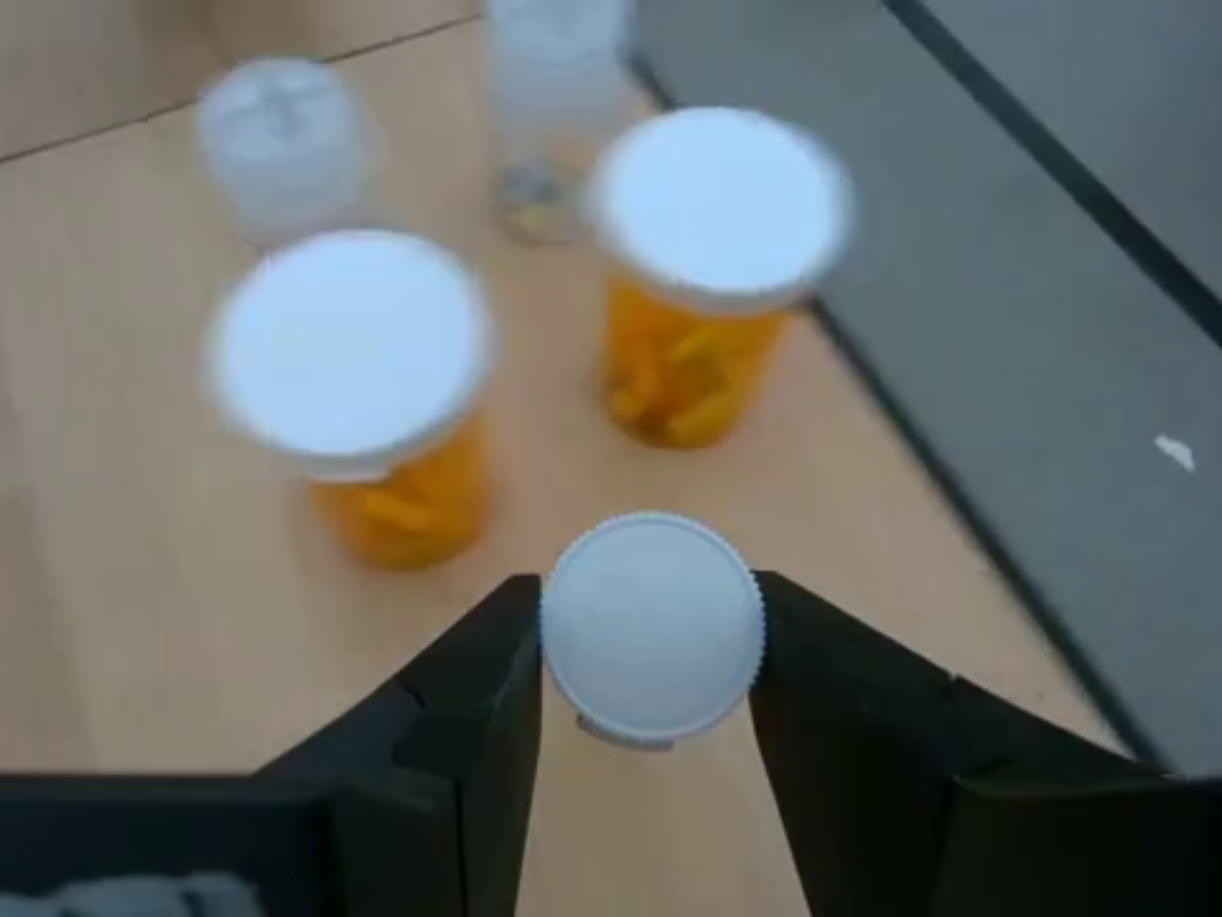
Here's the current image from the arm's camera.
- How broad is the small orange pill bottle at <721, 207>?
A. 6.7 cm B. 11.2 cm C. 4.0 cm
- C
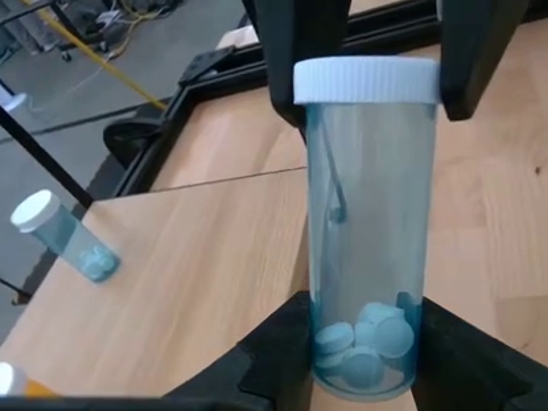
- How broad is the bottle at <42, 218>?
- 2.3 cm.
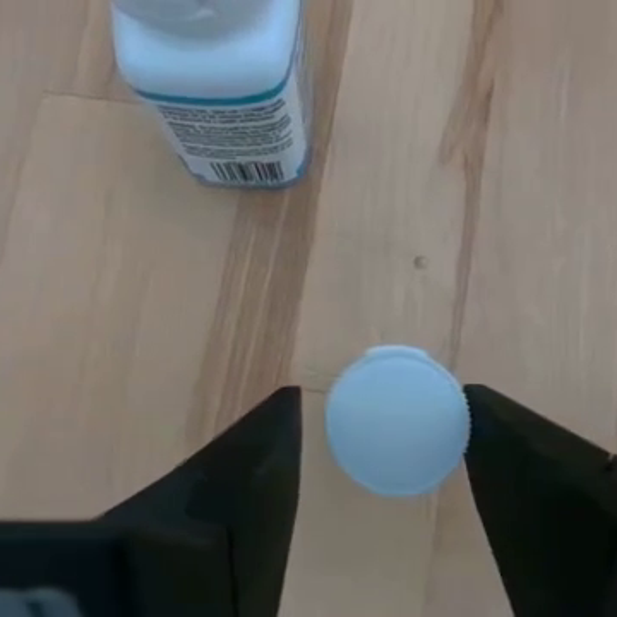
- How broad is the cap at <398, 408>?
A. 20.2 cm B. 5.0 cm C. 10.1 cm D. 2.5 cm
- D
